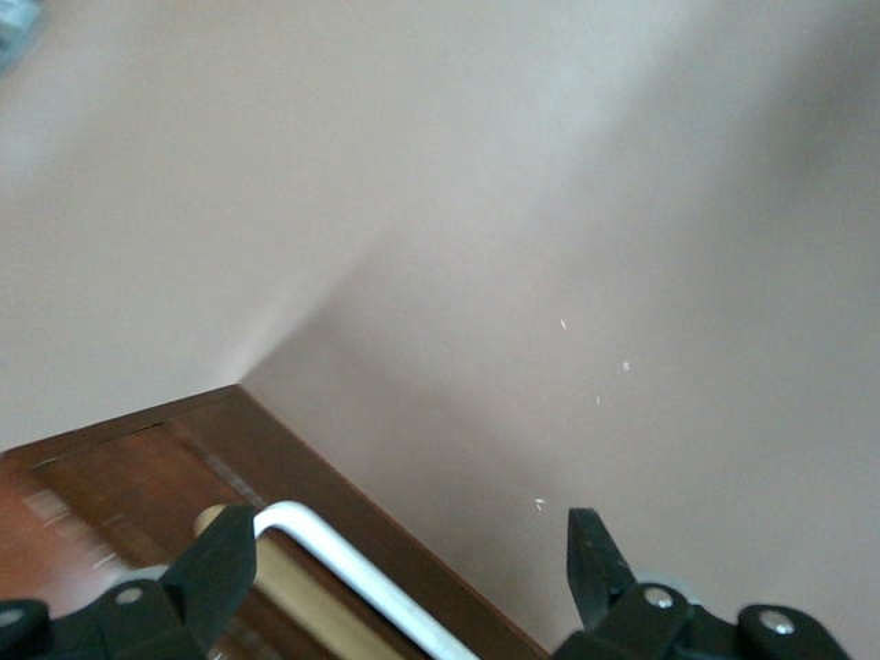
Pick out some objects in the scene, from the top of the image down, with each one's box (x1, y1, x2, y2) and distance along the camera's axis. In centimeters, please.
- brown wooden cabinet: [0, 386, 546, 660], 22.0 cm
- white metal handle: [254, 502, 478, 660], 25.4 cm
- beige wooden stick: [195, 506, 402, 660], 26.0 cm

